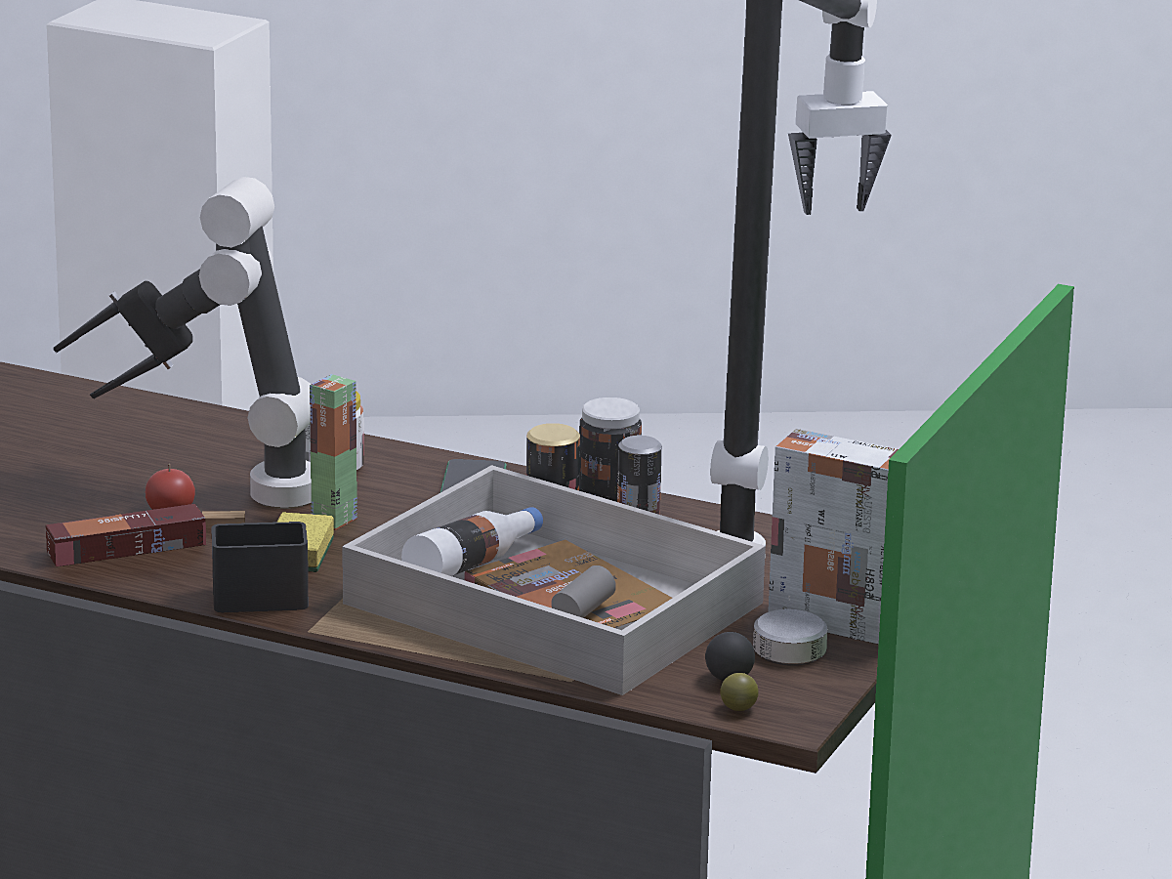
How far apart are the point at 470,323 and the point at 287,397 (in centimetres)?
234.1

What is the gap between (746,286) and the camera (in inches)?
166.78

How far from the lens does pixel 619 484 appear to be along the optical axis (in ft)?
14.427

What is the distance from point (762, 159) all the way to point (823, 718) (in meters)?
0.663

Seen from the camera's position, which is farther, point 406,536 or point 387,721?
point 406,536

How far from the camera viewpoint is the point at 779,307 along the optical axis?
6830mm

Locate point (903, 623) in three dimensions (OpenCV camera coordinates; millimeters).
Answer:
(341, 198, 3855)

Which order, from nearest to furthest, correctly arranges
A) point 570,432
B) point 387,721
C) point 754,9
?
point 387,721
point 754,9
point 570,432

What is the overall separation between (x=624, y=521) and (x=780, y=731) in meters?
0.465

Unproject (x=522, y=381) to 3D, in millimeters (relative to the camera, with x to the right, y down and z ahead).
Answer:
(-122, -111, 6852)

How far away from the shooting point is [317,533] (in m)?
4.370

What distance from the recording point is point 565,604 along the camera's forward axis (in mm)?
4141

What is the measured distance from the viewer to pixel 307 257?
22.058ft

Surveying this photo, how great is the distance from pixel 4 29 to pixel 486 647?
107.16 inches

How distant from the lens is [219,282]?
173.49 inches

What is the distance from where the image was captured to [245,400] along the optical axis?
5.927 meters
